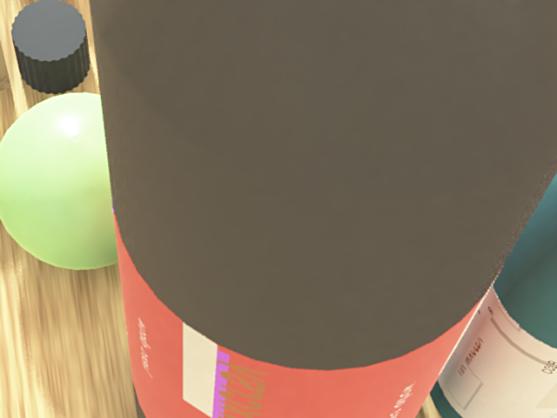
Q: I want the one farther from the camera, the ball near <59, 184> or the point at <361, 122>.
A: the ball near <59, 184>
B: the point at <361, 122>
A: A: the ball near <59, 184>
Q: Find which of the cap near <51, 46> and the point at <546, 283> lies farther from the camera.
A: the point at <546, 283>
B: the cap near <51, 46>
A: B: the cap near <51, 46>
Q: how far away is the point at <45, 235> from the camera in this shot
A: 38.9cm
B: 79.2cm
A: A: 38.9cm
Q: The point at <184, 358> or the point at <322, 30>: which one is farther away from the camera?
A: the point at <184, 358>
B: the point at <322, 30>
A: A: the point at <184, 358>
Q: Please tell me the depth of the point at <343, 15> as seen from the camera.
A: 16.8cm
B: 10.3cm
A: A: 16.8cm
Q: How far would I have to move to get from the cap near <51, 46> to the point at <67, 141> in a straight line?
A: 6.6cm
B: 4.5cm
A: A: 6.6cm
